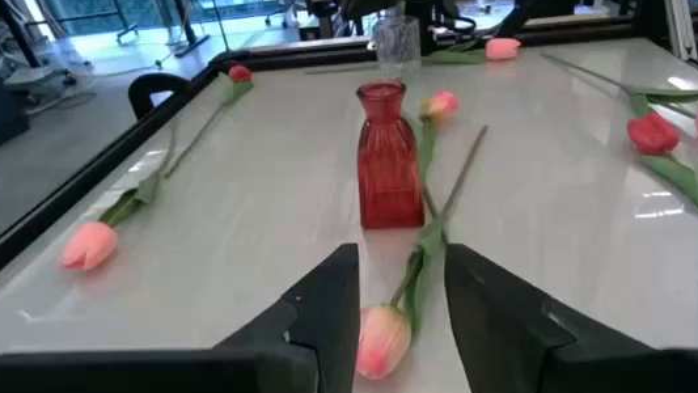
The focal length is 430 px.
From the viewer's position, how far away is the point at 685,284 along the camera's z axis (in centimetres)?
26.2

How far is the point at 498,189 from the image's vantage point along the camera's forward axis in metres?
0.37

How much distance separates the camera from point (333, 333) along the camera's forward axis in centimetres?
6.8

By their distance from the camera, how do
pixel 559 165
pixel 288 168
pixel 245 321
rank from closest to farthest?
pixel 245 321, pixel 559 165, pixel 288 168

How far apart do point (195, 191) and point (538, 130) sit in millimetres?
371

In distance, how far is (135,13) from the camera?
465.5 cm

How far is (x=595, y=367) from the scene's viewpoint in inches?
1.87

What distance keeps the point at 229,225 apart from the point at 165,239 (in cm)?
5.8

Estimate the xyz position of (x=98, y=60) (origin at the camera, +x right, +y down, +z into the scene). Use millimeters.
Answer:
(-2550, -1384, 4360)

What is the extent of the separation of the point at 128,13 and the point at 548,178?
211.81 inches

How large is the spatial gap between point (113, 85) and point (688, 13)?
159.35 inches

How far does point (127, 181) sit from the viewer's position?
1.595 ft

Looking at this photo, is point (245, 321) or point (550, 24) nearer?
point (245, 321)

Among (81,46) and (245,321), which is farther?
(81,46)

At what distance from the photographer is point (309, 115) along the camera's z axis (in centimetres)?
56.8

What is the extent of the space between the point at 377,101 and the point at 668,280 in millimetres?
227

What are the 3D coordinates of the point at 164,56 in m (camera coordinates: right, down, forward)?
(-1.798, -1.361, 4.156)

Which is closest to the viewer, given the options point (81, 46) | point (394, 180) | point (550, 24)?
point (394, 180)

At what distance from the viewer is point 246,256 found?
352 millimetres

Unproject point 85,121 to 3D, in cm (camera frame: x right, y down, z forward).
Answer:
(-189.0, -54.2, 308.1)

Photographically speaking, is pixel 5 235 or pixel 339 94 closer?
pixel 5 235

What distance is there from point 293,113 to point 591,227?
0.40 metres

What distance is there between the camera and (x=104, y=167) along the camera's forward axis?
50.8 centimetres
